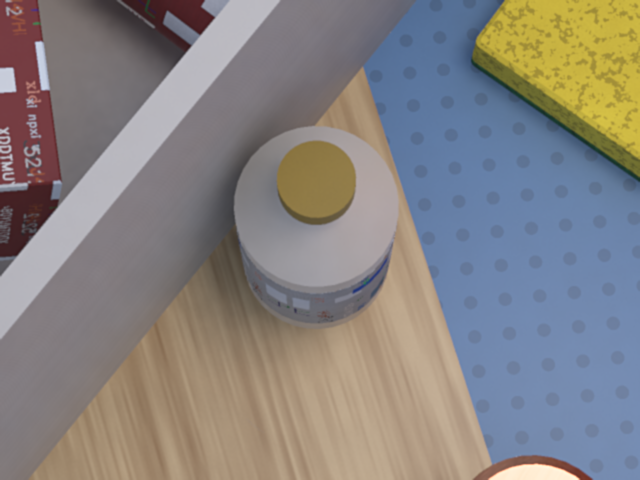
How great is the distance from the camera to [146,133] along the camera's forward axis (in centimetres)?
66.9

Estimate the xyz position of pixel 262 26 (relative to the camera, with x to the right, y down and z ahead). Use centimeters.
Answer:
(-2.0, -7.4, 68.2)

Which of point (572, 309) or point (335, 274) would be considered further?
point (572, 309)

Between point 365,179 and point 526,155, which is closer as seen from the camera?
point 365,179

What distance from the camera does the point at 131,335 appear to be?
33.46 inches

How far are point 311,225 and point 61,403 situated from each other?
0.463 feet

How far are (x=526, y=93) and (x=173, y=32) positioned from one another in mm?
162

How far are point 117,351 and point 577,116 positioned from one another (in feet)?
0.744

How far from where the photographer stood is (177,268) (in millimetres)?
840

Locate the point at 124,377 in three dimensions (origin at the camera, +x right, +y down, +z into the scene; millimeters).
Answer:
(-87, 61, 873)

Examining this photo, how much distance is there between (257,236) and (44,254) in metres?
0.132

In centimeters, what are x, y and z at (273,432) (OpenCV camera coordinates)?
(-2.1, 8.5, 86.8)

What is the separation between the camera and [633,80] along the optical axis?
2.852ft

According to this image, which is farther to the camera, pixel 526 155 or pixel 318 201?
pixel 526 155

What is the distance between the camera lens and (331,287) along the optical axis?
0.782m

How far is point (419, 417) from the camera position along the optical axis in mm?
870

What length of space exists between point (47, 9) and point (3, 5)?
15.0 cm

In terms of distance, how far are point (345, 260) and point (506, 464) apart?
0.332 ft

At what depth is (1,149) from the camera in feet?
2.402

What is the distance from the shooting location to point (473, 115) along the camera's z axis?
0.899 meters

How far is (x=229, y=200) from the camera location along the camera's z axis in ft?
2.754
